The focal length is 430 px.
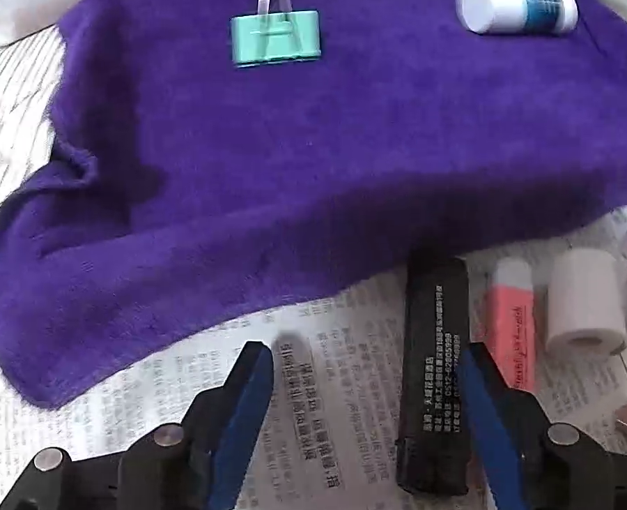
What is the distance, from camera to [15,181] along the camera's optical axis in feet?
0.58

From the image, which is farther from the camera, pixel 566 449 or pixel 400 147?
pixel 400 147

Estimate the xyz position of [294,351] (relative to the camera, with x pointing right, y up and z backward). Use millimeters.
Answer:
(-7, -31, -136)

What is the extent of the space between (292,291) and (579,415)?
4.28 inches

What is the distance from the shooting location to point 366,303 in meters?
0.14

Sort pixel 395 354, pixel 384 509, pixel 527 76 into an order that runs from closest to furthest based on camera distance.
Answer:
1. pixel 384 509
2. pixel 395 354
3. pixel 527 76

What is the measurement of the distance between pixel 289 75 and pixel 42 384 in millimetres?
173

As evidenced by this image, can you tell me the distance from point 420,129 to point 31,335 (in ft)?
0.57

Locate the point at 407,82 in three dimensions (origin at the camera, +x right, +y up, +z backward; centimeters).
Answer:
(4.6, 8.6, -19.8)

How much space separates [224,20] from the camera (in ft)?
0.73

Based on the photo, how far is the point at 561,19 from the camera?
214mm

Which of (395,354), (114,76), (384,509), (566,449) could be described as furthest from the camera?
(114,76)

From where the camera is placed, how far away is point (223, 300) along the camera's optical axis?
0.13 metres

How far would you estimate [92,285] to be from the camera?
0.360ft

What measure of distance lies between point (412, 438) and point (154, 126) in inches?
6.54

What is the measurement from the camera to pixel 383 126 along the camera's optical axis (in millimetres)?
181

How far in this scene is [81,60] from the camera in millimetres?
168

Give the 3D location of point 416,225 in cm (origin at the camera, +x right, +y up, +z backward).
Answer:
(3.2, 0.9, -13.1)

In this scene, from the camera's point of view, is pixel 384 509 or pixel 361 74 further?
pixel 361 74

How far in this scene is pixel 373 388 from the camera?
130mm

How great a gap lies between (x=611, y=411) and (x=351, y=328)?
0.10 meters

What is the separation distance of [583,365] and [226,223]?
132mm

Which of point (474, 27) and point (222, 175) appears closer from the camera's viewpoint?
point (222, 175)
